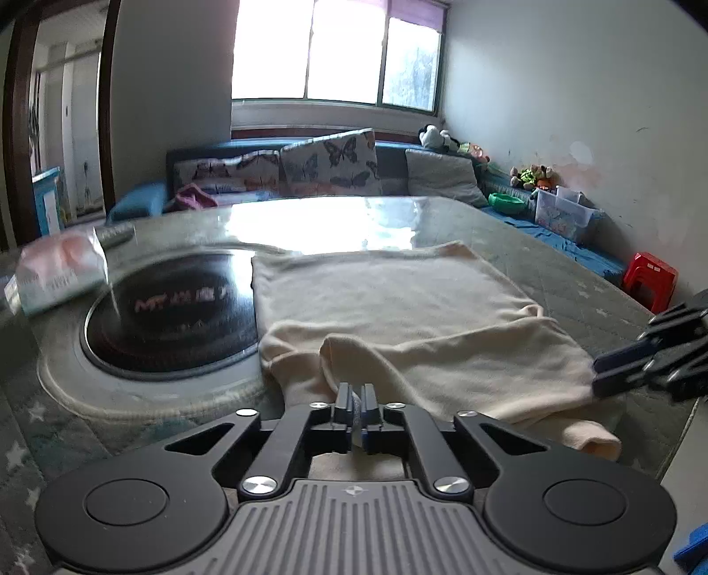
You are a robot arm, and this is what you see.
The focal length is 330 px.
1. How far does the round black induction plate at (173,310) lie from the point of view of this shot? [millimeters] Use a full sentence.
The camera is separated from the round black induction plate at (173,310) by 295mm.
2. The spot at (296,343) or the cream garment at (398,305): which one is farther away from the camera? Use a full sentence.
In this photo, of the spot at (296,343) and the cream garment at (398,305), the more distant one is the cream garment at (398,305).
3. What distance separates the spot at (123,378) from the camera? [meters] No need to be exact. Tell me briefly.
The spot at (123,378) is at a depth of 0.21m.
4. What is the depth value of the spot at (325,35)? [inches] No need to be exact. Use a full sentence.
The range from the camera to the spot at (325,35) is 84in.
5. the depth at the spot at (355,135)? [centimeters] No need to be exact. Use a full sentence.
The spot at (355,135) has a depth from the camera of 187cm.
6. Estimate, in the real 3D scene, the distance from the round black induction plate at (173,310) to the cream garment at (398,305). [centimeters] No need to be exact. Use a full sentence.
The actual distance between the round black induction plate at (173,310) and the cream garment at (398,305) is close to 22cm.
